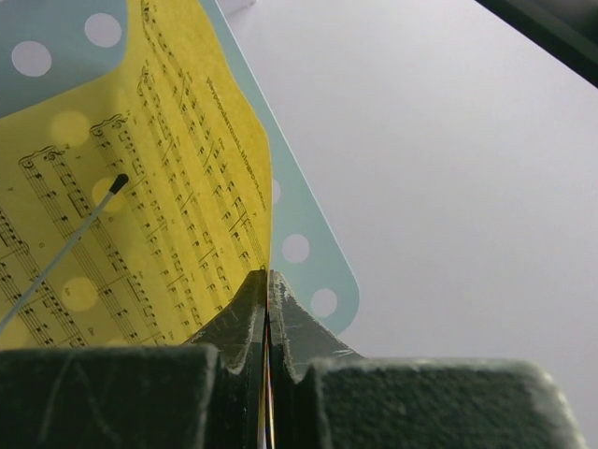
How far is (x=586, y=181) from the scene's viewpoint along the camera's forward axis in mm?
537

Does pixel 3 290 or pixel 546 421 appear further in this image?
pixel 3 290

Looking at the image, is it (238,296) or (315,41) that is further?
(315,41)

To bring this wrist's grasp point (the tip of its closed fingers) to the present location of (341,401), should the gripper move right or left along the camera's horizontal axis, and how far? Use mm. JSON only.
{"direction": "right", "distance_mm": 16}

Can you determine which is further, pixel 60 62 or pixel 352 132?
pixel 352 132

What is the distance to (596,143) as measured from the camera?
1.821ft

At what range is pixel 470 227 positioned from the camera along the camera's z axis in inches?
20.32

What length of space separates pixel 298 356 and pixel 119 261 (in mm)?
194

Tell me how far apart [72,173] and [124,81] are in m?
0.061

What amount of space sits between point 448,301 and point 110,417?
1.641 ft

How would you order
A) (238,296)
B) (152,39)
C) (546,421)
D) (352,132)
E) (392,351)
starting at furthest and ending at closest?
1. (352,132)
2. (392,351)
3. (152,39)
4. (238,296)
5. (546,421)

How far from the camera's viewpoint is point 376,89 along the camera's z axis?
0.591 m

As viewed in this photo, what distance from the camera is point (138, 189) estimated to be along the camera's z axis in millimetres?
235

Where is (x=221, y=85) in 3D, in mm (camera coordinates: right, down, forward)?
(-31, -55, 160)

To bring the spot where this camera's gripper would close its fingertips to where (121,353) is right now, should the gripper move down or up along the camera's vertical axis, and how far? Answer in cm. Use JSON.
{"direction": "up", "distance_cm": 1.7}

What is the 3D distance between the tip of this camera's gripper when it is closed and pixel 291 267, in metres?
0.125

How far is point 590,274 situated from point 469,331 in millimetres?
162

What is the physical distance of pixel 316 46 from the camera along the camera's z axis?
622 millimetres

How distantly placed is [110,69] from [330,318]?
8.29 inches

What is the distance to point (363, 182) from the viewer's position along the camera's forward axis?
538mm

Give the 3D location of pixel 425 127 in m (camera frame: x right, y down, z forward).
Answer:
(0.171, -0.132, 0.567)

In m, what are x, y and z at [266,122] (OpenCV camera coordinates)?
(-0.022, -0.068, 0.269)

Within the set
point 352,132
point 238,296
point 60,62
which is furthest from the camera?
point 352,132

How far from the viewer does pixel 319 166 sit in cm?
54.7

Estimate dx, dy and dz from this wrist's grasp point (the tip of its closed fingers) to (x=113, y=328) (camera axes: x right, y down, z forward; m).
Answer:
(-0.099, 0.034, 0.087)

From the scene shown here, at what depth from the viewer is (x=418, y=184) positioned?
53.7 centimetres

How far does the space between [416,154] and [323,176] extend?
127 millimetres
